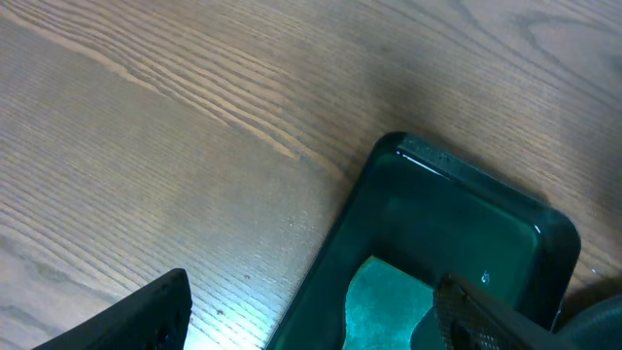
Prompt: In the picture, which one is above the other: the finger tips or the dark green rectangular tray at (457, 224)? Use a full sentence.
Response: In the picture, the dark green rectangular tray at (457, 224) is above the finger tips.

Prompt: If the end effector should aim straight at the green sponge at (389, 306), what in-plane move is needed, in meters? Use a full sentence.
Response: Centering the claw on the green sponge at (389, 306) means moving it 0.062 m right and 0.136 m down.

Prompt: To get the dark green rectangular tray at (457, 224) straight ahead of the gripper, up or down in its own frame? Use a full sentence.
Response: In gripper coordinates, the vertical direction toward the dark green rectangular tray at (457, 224) is down.

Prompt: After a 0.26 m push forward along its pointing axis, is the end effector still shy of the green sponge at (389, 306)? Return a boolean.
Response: False

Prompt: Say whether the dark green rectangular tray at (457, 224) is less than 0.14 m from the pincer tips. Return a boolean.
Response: False

